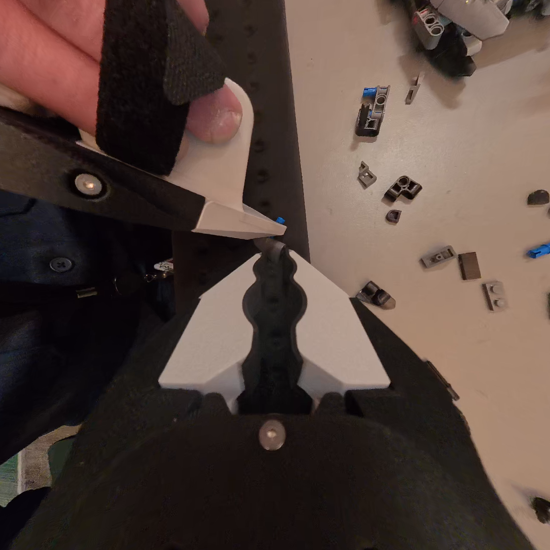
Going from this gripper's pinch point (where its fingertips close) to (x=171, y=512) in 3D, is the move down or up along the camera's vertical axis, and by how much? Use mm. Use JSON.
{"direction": "down", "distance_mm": 55}

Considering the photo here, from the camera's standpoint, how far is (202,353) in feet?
0.234

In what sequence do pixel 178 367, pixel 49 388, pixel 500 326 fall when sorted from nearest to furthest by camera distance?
pixel 178 367 → pixel 500 326 → pixel 49 388

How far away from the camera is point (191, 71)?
6.0 cm

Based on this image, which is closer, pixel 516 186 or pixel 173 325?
pixel 173 325

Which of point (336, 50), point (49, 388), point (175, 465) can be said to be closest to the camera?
point (175, 465)

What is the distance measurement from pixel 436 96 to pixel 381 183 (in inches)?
2.51

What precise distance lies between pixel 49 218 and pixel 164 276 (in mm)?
130

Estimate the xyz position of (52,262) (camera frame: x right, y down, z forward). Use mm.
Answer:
(-179, -10, 185)

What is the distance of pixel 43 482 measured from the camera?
1234 millimetres

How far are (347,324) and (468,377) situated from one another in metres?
0.112

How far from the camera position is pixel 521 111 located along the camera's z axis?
0.137m

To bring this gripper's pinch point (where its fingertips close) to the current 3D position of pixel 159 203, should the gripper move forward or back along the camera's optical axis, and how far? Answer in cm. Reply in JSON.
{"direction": "back", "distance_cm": 7.0}

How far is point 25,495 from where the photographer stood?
219 millimetres

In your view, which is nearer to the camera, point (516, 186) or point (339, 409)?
point (339, 409)

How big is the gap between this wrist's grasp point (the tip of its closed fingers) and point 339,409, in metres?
0.108

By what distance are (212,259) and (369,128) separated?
5.36 inches

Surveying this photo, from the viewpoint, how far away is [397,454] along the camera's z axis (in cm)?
4.7

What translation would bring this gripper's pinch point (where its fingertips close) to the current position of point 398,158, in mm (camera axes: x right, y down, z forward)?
(81, -62, 1)

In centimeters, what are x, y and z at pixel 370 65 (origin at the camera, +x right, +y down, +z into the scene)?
(6.7, -14.6, 16.1)

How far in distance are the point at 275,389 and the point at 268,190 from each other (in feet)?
0.421

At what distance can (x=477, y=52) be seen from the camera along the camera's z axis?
0.473ft

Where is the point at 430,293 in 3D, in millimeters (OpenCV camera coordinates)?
(97, 12, 144)

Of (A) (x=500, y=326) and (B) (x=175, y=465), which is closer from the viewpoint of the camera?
(B) (x=175, y=465)

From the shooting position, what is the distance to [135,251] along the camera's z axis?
293 mm

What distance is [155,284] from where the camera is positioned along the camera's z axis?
317 millimetres
